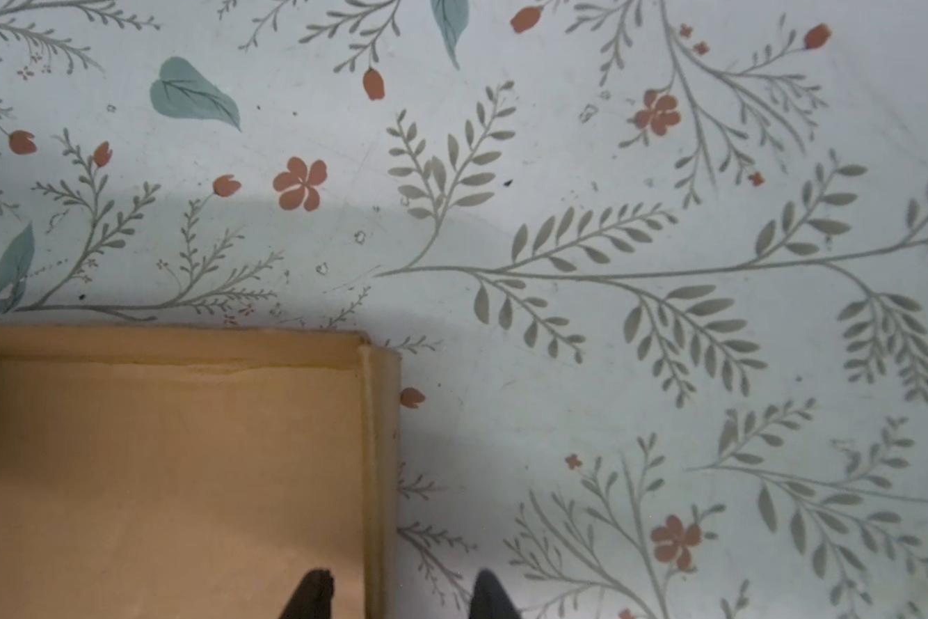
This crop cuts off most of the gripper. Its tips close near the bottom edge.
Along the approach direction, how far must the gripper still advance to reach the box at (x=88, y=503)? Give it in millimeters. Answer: 40 mm
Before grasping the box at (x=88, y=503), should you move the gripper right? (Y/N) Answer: N
